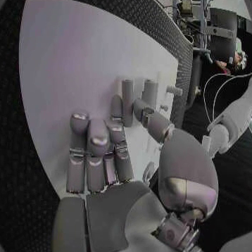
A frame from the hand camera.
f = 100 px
**Need to know the nearer one: the spot at (x=118, y=110) or the spot at (x=104, y=65).**
The spot at (x=104, y=65)

**Give me the range from the camera to the grey uprights at (x=128, y=91). No need to be exact. Don't use digits.**
Twelve centimetres

**Checking: how far is the spot at (x=180, y=100) from my camera right now? No need to be exact. Don't use digits.**
Forty-one centimetres

**the depth at the spot at (x=136, y=127)? No need to be exact. Don't use digits.**
Nineteen centimetres

**How far away from the viewer does the spot at (x=52, y=153) sit? No need to be exact. Don't use digits.**
Nine centimetres

**What's the range from the camera to the spot at (x=54, y=85)? No need to be exact. Don't use digits.**
Seven centimetres

**For this image, determine the depth of the spot at (x=143, y=48). No need to be exact. Don't use digits.**
Fourteen centimetres

**Estimate the true distance between the spot at (x=143, y=48) and the spot at (x=118, y=110). No need to be exact. Don't use digits.**
Ten centimetres

